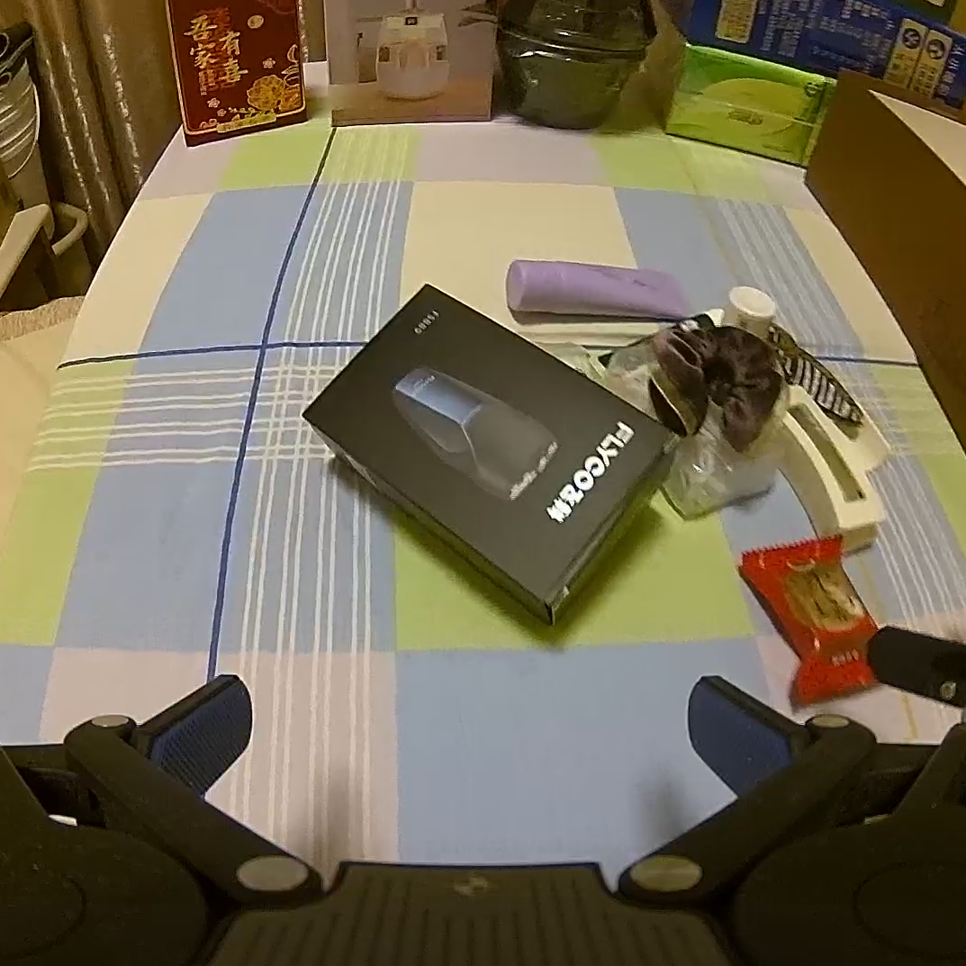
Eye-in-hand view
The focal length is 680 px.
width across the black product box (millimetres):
79
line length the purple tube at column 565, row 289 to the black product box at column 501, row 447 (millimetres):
146
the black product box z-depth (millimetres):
240
